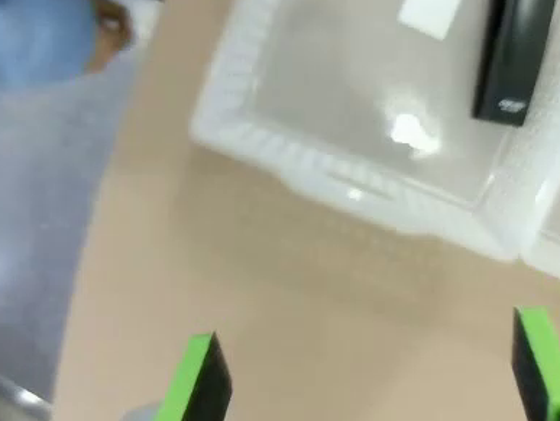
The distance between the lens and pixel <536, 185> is 29.7 centimetres.
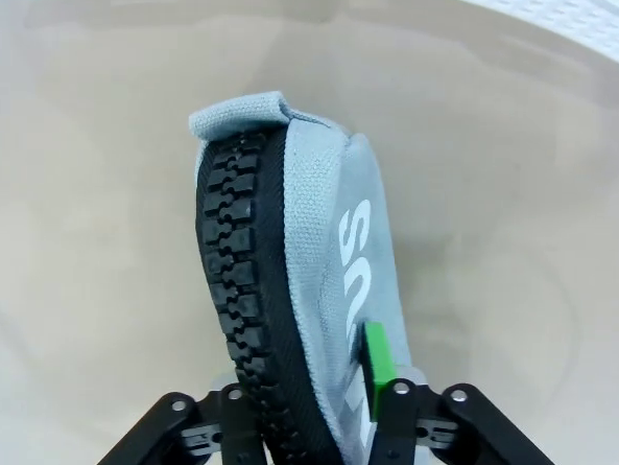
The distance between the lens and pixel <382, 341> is 11.7 centimetres.
